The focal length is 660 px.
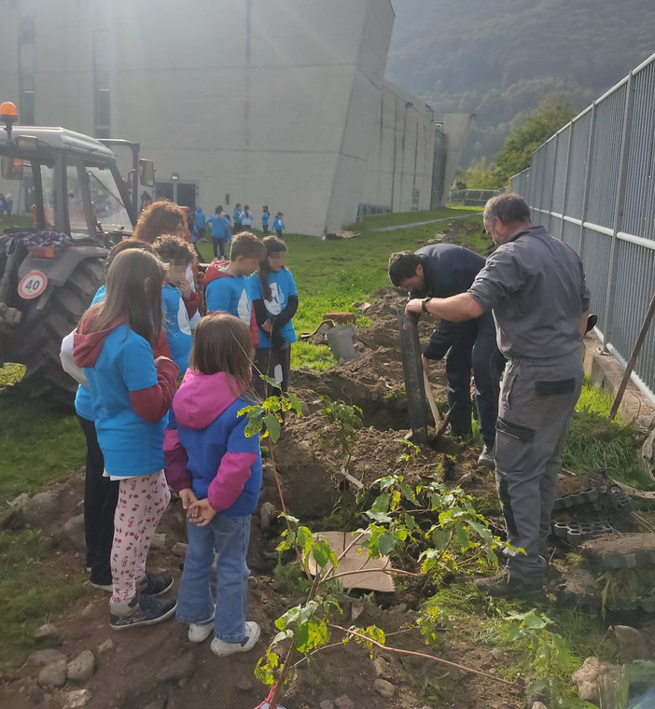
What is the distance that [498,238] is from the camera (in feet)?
11.2

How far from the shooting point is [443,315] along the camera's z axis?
10.8 ft

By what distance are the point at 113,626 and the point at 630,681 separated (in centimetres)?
206

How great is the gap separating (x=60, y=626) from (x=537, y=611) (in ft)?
7.20

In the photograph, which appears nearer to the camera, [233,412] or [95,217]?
[233,412]

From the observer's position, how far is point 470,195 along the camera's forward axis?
251ft

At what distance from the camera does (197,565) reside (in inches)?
107

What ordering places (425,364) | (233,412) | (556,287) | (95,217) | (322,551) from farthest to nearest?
(95,217) → (425,364) → (556,287) → (233,412) → (322,551)

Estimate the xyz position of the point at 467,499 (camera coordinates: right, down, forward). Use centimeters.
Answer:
(50, 51, 232)

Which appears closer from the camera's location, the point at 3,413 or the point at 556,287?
the point at 556,287

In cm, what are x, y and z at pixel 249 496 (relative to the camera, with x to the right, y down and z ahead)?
(-31, 56, 258)

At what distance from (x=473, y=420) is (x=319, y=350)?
3.06m

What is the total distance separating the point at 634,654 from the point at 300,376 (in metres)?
4.24

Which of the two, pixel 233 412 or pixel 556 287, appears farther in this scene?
pixel 556 287

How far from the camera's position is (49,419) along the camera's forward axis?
576 centimetres

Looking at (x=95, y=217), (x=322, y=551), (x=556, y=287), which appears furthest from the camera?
(x=95, y=217)

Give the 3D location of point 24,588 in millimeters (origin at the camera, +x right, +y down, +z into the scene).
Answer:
(-1507, 1163, 3266)

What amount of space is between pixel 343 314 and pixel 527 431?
591 cm

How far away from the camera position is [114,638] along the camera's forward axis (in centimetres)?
282

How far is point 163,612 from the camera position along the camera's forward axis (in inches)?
115

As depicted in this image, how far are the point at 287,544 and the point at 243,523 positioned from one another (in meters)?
0.61

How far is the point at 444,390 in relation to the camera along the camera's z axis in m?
6.24

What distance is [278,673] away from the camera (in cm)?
252
